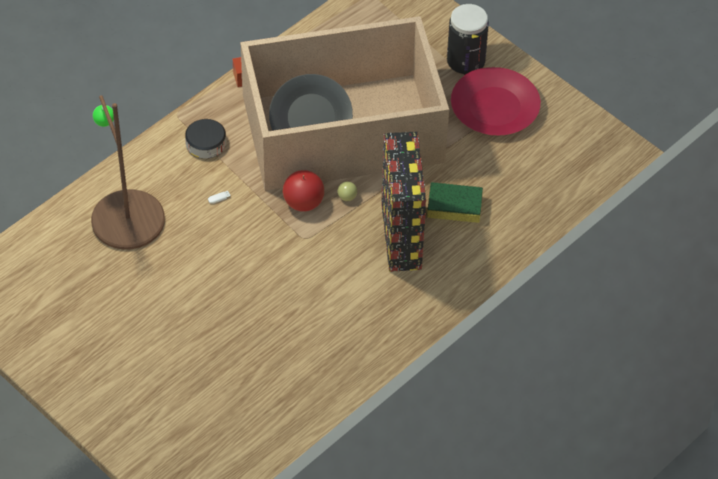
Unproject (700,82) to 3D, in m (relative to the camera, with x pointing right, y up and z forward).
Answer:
(0.901, 0.414, 5.621)

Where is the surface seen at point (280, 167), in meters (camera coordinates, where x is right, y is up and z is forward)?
(-0.158, 0.146, 4.316)

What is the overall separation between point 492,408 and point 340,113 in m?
0.837

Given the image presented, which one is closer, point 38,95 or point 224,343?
point 224,343

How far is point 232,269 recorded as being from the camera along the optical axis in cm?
424.7

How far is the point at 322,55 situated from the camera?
14.591ft

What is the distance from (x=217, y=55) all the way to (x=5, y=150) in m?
0.624

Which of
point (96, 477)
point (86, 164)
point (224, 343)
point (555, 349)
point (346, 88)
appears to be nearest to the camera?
point (555, 349)

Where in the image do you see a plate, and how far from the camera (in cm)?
(495, 101), 451.6 cm

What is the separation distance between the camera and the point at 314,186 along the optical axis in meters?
4.284

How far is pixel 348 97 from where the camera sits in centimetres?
437.0

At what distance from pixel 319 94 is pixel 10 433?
3.864ft

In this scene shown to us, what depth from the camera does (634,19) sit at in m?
5.756

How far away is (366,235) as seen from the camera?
430.3 centimetres

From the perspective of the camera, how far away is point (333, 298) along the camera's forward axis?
165.64 inches

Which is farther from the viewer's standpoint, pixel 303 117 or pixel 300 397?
pixel 303 117

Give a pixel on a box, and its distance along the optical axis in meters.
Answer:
[403, 201], 4.070 meters

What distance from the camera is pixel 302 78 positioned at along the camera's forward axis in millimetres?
4383

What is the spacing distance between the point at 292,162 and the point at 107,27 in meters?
1.555
